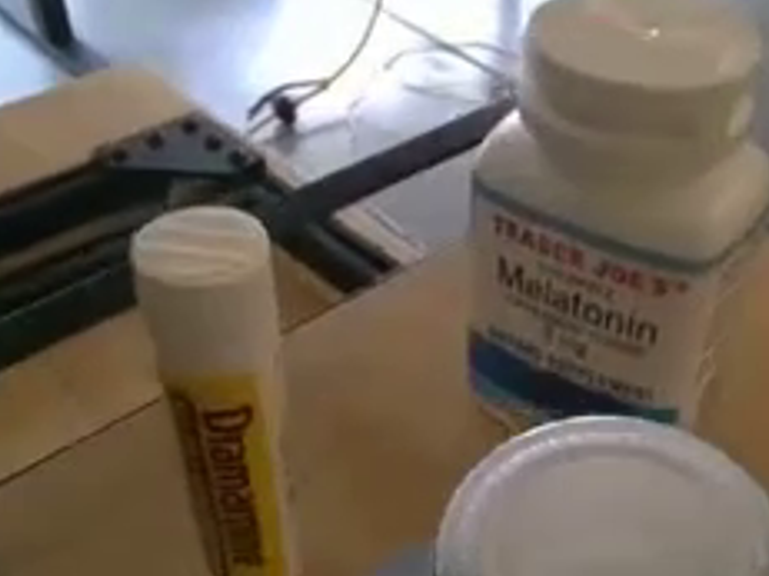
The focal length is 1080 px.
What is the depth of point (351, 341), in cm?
23.6
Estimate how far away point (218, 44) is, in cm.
233.4
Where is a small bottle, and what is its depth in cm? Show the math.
Location: (204, 281)
Edges: (170, 410), (282, 399)
Size in the image = sqrt((282 - 170)^2 + (410 - 399)^2) = 113 px
True size: about 1.6 cm
Depth = focal length * true size / size in the image = 1080 * 1.6 / 113 = 15.3 cm
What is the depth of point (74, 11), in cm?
239.4
